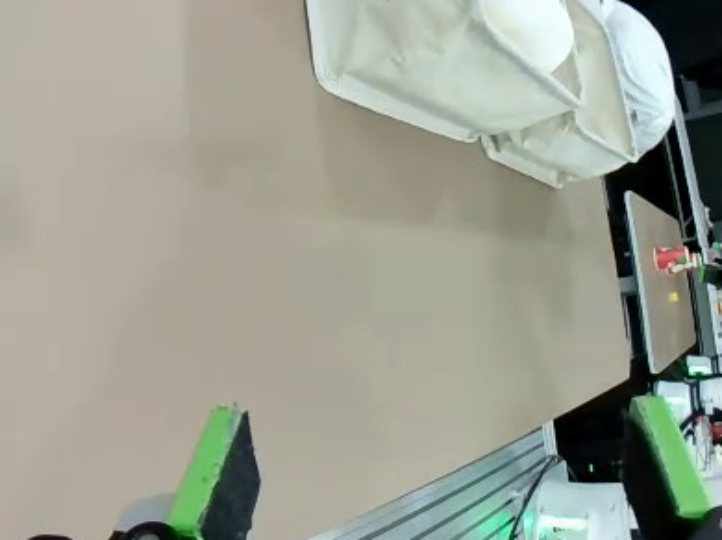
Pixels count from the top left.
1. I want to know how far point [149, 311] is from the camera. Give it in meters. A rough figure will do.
It's about 0.33 meters away.
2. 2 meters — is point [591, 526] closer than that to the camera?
yes
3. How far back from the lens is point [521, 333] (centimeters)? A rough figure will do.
Maybe 73 centimeters.
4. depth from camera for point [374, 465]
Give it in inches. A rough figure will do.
Looks like 18 inches.
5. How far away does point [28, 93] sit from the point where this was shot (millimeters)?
Its depth is about 287 millimeters.
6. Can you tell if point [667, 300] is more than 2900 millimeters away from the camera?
no
